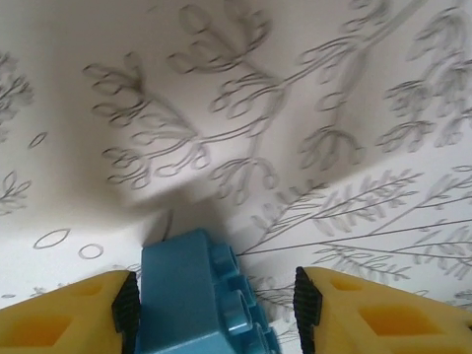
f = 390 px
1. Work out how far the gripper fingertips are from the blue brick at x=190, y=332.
1.2 cm, roughly.
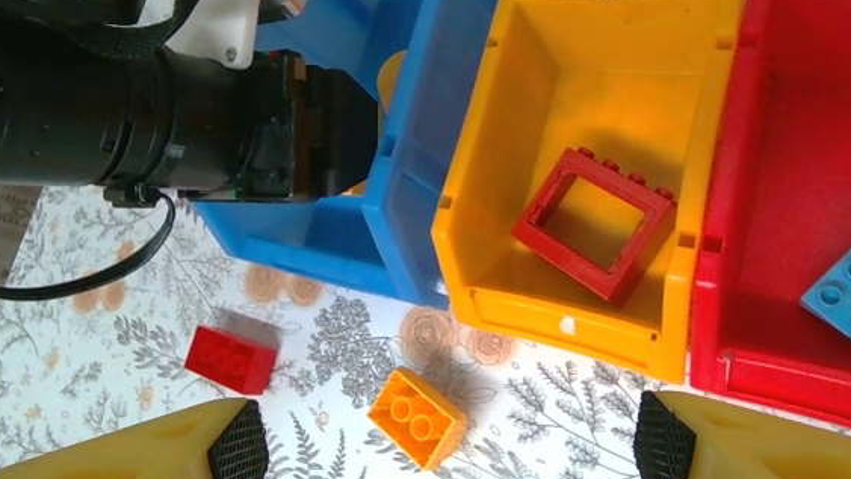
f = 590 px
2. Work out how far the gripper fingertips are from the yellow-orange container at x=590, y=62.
29.6 cm, roughly.
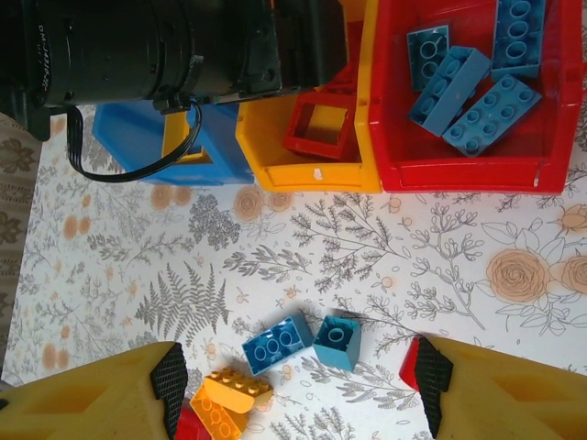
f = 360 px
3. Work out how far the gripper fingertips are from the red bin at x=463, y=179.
21.1 cm, roughly.
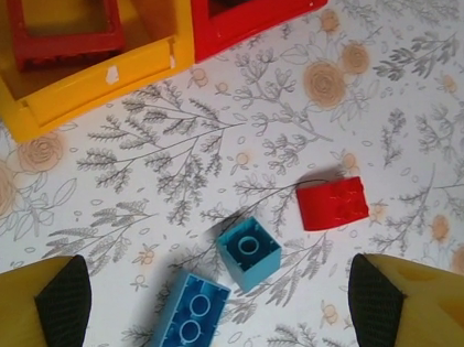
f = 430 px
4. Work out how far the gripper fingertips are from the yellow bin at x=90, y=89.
17.9 cm, roughly.
